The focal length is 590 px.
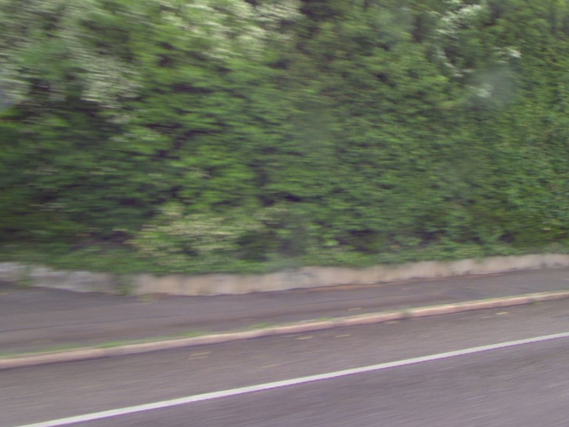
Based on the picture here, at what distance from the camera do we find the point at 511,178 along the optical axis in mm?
11789

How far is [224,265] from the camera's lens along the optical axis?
8621 millimetres

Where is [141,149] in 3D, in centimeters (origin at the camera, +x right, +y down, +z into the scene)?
(-206, -89, 836)

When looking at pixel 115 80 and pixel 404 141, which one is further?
pixel 404 141

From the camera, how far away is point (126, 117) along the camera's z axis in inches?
330

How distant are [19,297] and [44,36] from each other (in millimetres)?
3578

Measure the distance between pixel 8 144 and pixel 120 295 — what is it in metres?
2.72

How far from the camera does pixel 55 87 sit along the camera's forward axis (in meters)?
8.08

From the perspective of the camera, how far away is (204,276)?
8.51 m

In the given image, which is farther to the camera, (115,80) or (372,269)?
(372,269)

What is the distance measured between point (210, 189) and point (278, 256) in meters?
1.48

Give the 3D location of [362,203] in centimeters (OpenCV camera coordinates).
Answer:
(134, -18, 1015)

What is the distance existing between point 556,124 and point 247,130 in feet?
23.4

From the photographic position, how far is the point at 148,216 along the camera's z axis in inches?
341

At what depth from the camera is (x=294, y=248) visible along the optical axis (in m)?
9.26

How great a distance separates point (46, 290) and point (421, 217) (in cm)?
639

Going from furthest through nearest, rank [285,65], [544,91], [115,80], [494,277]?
[544,91] → [494,277] → [285,65] → [115,80]

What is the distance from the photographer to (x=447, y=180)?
36.1 feet

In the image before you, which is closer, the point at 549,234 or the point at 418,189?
the point at 418,189

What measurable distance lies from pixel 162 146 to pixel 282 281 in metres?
2.72

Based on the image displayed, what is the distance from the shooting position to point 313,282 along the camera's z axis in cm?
948

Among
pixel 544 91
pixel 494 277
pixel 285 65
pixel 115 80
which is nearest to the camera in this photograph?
pixel 115 80

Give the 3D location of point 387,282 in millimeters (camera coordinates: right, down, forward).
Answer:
(1733, 1107, 9967)
